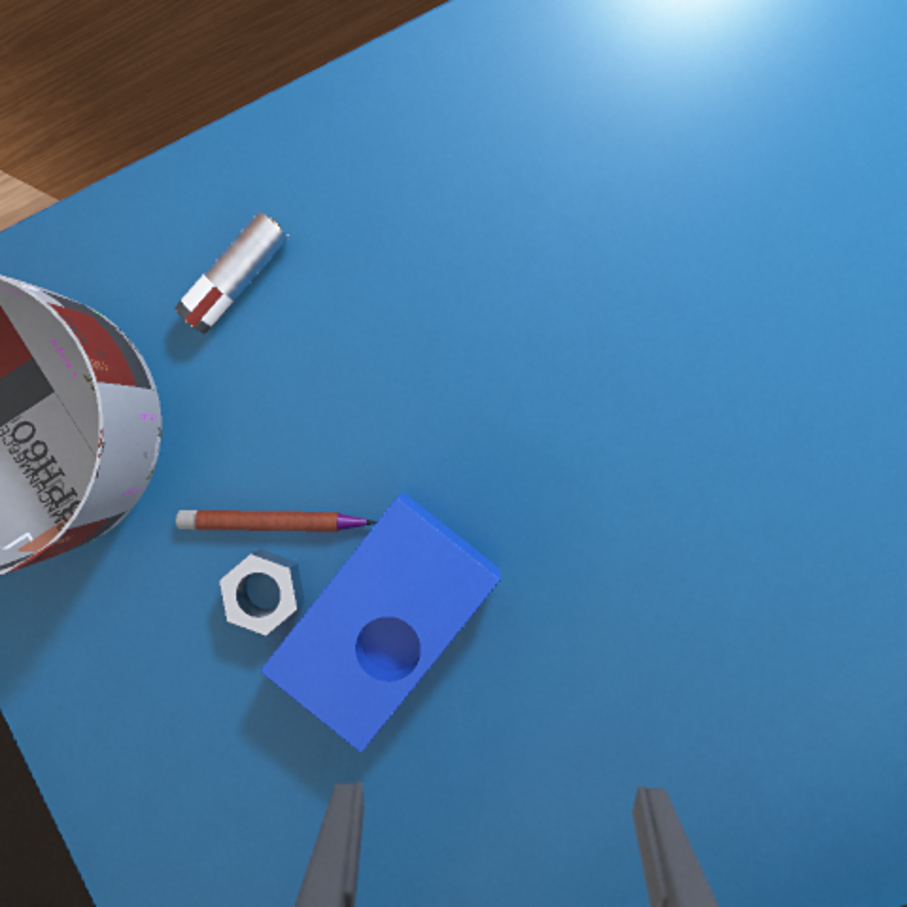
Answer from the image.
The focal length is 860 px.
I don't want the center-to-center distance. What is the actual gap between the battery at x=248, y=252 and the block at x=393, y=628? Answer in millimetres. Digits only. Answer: 138
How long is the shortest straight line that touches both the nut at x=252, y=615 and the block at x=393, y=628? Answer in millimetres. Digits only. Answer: 5
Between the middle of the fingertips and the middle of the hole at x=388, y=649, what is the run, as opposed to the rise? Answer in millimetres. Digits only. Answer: 79
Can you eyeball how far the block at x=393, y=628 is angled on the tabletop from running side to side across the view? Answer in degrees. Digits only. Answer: 52
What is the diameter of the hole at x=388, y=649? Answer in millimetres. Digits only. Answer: 34
